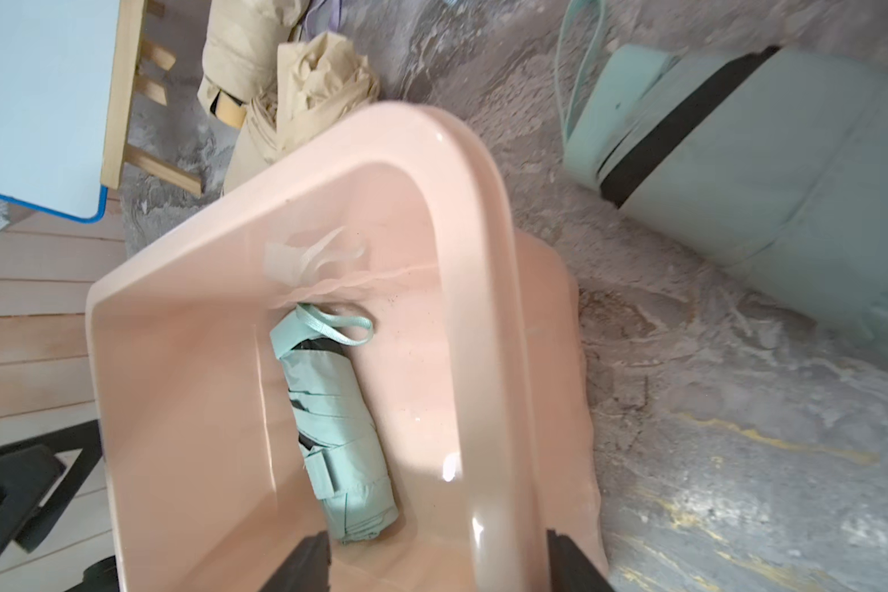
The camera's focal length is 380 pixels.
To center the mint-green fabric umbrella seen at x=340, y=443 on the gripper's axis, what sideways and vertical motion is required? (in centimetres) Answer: left 7.0 cm, down 9.3 cm
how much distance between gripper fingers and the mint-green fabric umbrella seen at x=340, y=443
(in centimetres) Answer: 18.6 cm
